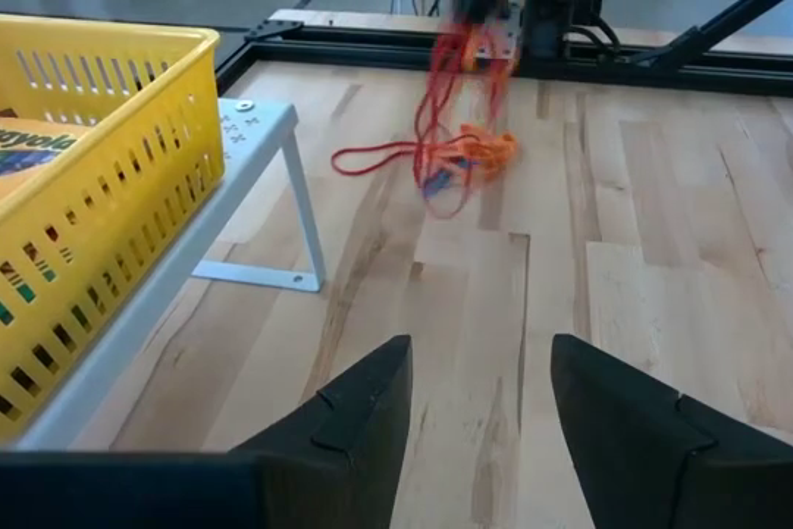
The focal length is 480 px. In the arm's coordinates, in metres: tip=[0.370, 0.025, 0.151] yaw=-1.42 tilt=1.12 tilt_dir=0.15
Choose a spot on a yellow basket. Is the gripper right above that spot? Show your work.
Yellow basket: at (66, 241)
Going straight down, the gripper lands: below the picture
Gap right in the picture ≈ -0.110 m
Gap up in the picture ≈ 0.031 m
Picture right, in the arm's axes = (cos(yaw), sin(yaw)) = (cos(-1.42), sin(-1.42)) = (0.150, -0.989)
Picture up, in the arm's axes = (-sin(yaw), cos(yaw)) = (0.989, 0.150)
Move = gap right × picture right + gap up × picture up = -0.110 × (0.150, -0.989) + 0.031 × (0.989, 0.150) = (0.014, 0.113) m
New position = tip + move = (0.370, 0.025) + (0.014, 0.113) = (0.384, 0.138) m
Length of the move = √(0.014² + 0.113²) = 0.114 m
Lined up (within 0.02 m)? 0.114 ≥ 0.02, so no
